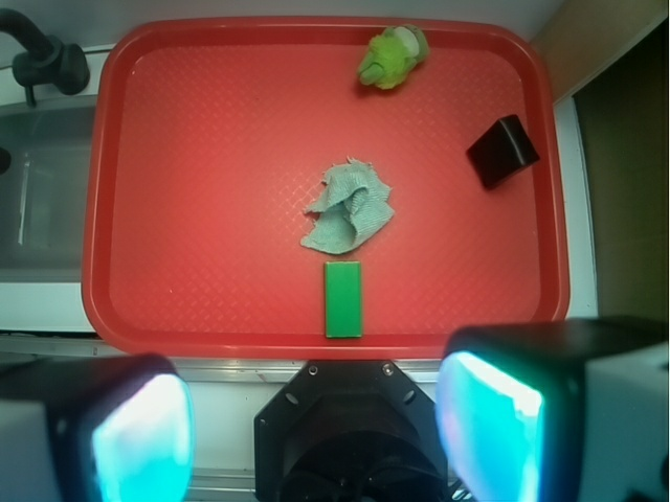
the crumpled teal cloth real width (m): 0.058
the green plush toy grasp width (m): 0.042
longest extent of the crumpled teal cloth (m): 0.082
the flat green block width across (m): 0.030
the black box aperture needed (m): 0.051
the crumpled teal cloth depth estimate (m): 0.277
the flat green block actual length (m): 0.061
